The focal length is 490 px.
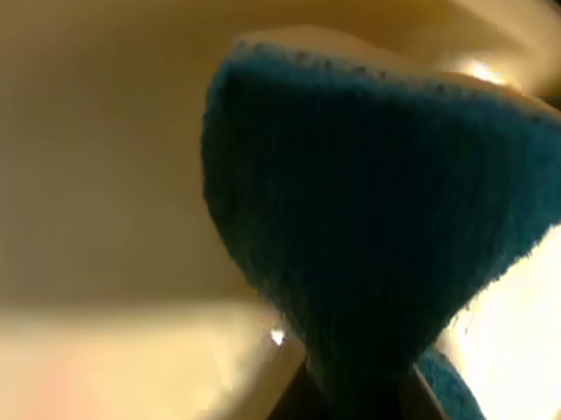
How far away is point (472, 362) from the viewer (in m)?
0.125

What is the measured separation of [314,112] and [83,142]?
2.35 inches

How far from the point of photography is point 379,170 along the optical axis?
0.063 meters

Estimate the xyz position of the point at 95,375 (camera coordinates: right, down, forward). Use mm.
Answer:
(-39, 36, 114)

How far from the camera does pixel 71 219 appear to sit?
10.7 cm

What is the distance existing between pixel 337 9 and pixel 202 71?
0.031 m

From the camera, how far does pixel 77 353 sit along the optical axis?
113mm

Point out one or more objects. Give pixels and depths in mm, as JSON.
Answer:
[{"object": "sponge", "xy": [383, 229], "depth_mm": 64}, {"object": "yellow plate", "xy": [21, 229], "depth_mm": 108}]

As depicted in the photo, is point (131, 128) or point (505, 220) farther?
point (131, 128)

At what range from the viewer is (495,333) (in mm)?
123

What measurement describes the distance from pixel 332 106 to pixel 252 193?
0.054 ft

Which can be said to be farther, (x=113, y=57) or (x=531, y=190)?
(x=113, y=57)

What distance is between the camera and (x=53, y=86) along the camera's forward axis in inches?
4.06

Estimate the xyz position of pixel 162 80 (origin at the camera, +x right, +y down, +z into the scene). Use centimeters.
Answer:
(-2.3, -2.6, 10.3)

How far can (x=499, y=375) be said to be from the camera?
12.7cm

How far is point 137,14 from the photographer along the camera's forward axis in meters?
0.099

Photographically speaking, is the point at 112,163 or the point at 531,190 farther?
the point at 112,163

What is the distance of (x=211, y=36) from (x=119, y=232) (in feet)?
0.147
